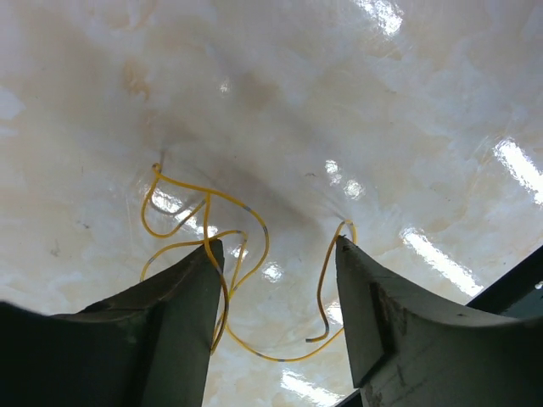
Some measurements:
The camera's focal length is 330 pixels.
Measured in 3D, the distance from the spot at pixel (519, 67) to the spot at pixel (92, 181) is 19 cm.
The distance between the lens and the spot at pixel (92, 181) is 15 cm.
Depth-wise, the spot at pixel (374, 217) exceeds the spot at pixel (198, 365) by 6 cm.
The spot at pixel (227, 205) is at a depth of 16 cm.
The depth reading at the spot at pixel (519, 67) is 14 cm.
